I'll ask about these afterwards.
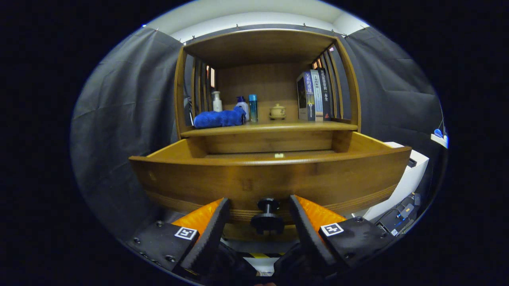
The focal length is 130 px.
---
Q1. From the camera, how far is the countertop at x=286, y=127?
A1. 33 cm

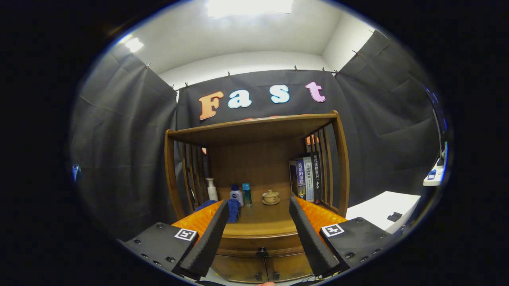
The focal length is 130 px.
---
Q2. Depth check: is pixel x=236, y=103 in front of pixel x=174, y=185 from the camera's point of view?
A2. Nope

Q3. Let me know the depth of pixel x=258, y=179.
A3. 68 cm

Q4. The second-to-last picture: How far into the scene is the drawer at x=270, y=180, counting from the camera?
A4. 15 cm

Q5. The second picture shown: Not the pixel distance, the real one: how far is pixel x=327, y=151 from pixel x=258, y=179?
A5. 40 cm

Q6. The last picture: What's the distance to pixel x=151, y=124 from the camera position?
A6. 78 cm

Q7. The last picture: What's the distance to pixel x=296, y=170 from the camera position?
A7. 50 cm

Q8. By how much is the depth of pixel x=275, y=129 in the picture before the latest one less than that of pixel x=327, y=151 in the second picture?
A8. 11 cm

